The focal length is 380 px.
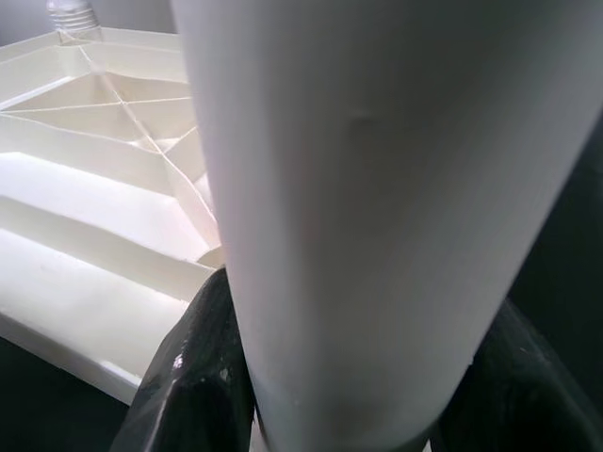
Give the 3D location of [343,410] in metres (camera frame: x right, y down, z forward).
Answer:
(0.006, 0.028, 0.056)

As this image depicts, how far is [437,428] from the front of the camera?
0.206 feet

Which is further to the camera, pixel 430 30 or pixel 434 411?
pixel 434 411

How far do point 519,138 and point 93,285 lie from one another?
0.168 metres

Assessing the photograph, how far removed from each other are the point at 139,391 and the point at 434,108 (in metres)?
0.057

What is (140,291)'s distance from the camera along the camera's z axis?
15.7 centimetres

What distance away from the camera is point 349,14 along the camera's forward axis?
40 mm

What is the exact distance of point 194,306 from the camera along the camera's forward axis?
67 millimetres

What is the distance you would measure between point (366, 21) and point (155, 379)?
5.6cm

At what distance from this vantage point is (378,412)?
0.182ft

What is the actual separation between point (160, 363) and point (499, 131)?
5.8 centimetres

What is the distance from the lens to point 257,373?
0.197 ft

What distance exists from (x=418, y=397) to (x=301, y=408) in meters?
0.018

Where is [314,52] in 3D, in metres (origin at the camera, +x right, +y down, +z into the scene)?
(0.001, -0.019, 0.043)

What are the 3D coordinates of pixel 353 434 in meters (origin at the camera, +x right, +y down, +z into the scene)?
(0.008, 0.033, 0.058)

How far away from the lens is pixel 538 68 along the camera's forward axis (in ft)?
0.137

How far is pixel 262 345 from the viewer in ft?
0.186

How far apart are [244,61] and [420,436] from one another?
62 mm

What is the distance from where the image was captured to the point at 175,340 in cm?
6.1
